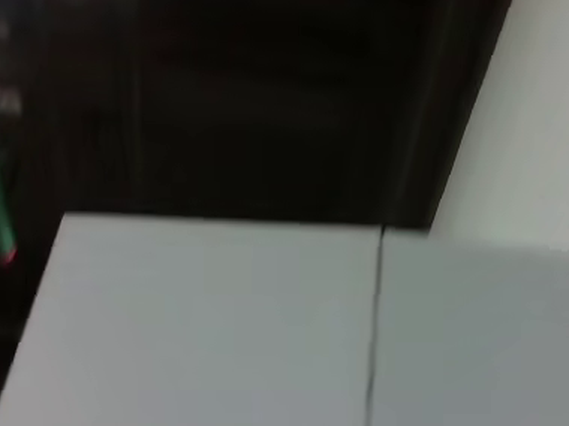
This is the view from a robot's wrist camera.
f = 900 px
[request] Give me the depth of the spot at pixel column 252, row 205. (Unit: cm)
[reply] The camera is 407.6 cm from the spot at pixel column 252, row 205.
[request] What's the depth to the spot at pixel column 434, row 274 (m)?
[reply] It's about 1.052 m away.
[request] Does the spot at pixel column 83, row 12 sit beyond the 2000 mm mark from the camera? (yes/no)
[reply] yes
